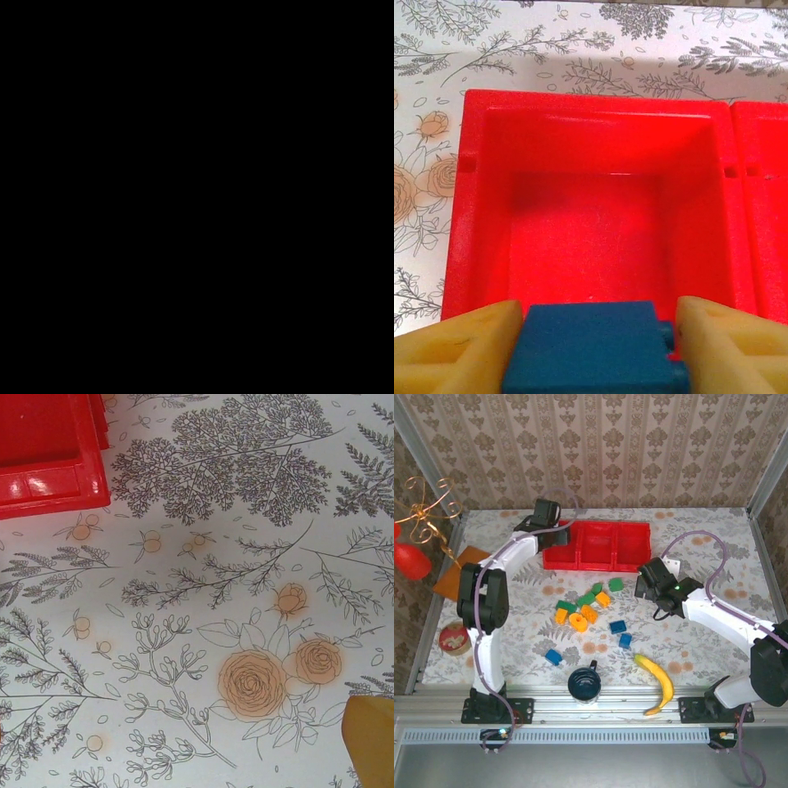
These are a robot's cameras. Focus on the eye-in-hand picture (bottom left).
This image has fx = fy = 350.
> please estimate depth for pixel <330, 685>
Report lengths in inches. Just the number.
8.2
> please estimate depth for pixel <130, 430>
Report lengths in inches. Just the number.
9.4
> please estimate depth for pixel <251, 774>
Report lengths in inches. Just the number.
7.7
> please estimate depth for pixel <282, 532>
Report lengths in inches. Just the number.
8.9
